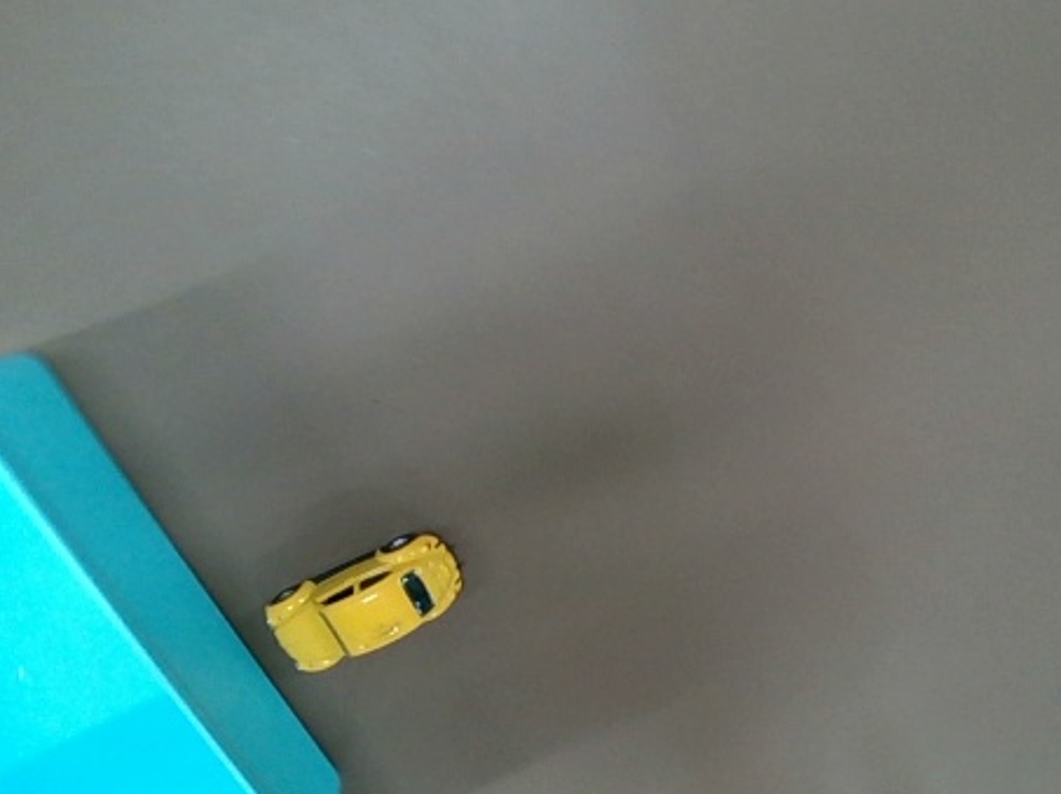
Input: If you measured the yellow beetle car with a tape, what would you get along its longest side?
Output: 10 centimeters.
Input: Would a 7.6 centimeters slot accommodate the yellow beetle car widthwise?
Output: Yes.
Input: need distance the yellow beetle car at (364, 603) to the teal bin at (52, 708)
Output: 20 centimeters.
